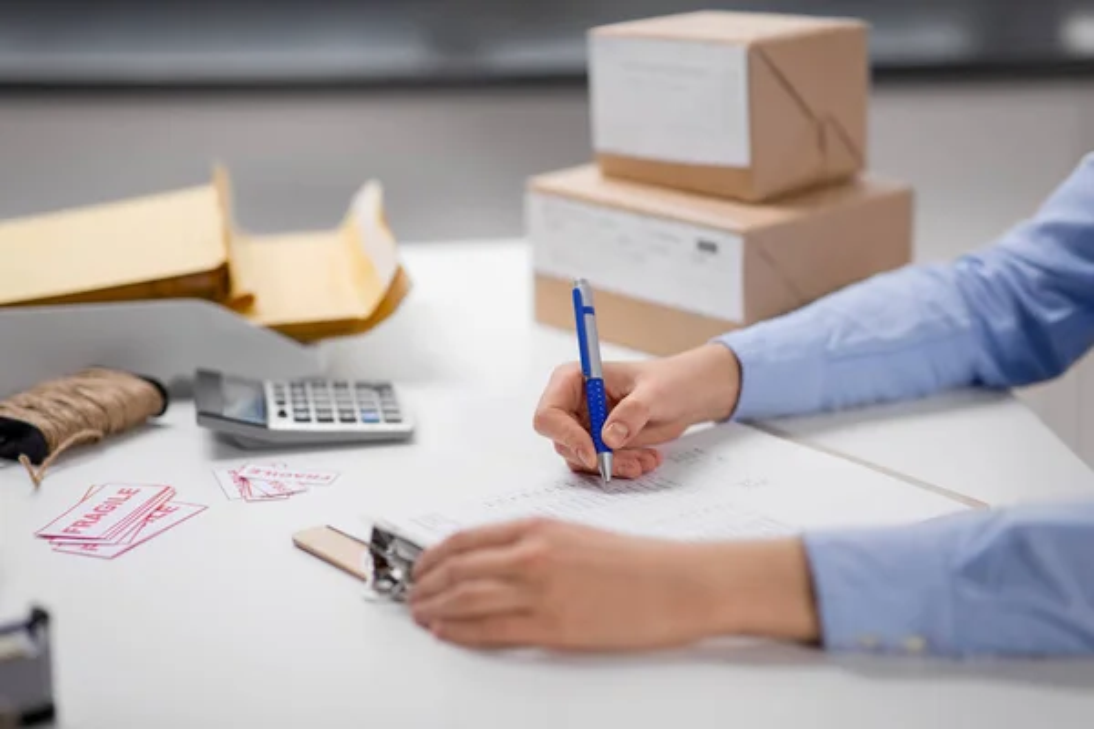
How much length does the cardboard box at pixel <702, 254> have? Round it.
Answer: About 21 cm.
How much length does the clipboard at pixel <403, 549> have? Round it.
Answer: About 29 cm.
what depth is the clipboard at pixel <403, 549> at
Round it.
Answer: Depth: 98 cm.
